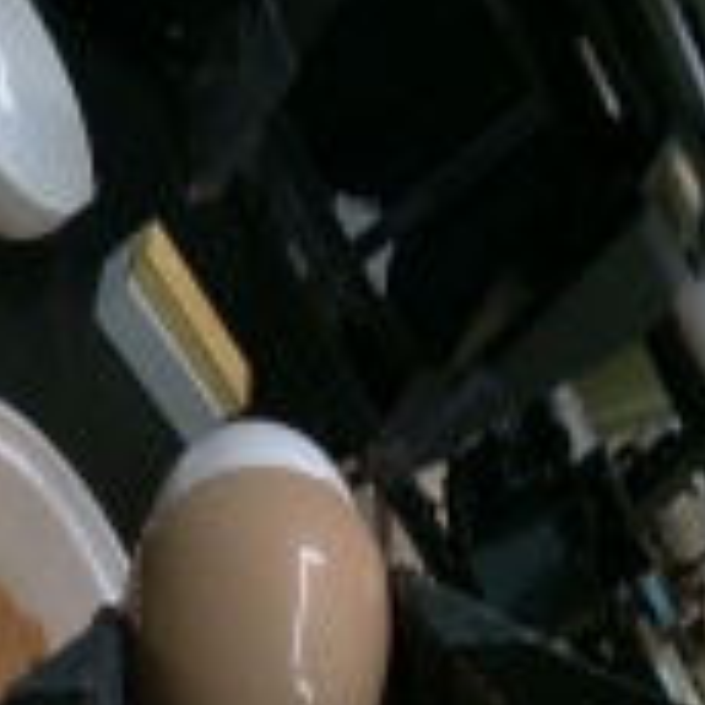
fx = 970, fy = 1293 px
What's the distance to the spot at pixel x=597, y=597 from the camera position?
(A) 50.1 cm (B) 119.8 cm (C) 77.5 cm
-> (C)
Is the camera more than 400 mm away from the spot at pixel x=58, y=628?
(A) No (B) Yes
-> (A)
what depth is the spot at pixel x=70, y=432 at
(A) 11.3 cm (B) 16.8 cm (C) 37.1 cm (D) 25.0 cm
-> (C)
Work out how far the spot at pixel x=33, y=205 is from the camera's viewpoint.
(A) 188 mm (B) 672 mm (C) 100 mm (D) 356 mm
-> (D)
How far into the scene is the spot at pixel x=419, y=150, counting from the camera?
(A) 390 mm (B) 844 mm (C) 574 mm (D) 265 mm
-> (B)
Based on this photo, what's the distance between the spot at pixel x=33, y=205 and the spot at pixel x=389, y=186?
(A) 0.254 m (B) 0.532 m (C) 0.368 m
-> (B)
